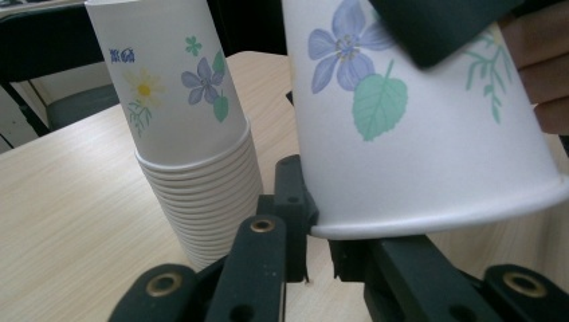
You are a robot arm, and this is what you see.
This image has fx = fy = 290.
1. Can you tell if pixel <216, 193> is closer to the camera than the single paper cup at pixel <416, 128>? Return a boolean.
false
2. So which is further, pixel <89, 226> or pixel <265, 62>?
pixel <265, 62>
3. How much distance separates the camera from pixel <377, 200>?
2.7 inches
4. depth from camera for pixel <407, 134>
2.6 inches
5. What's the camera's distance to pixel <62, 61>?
33.9 inches
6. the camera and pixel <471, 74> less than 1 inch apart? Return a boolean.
false
